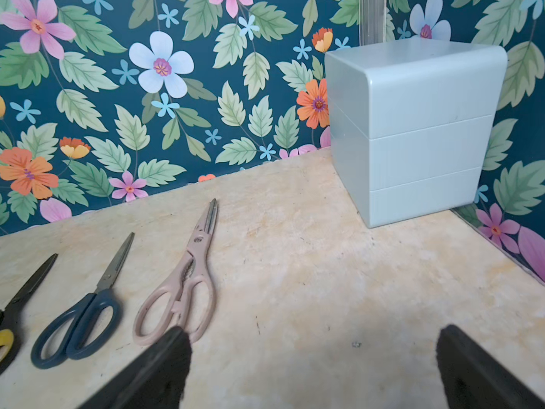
From the current fingertip position, the pale grey-blue cube located at (412, 134) is reached by moving 11.3 cm to the right, 2.1 cm up and 19.8 cm forward.
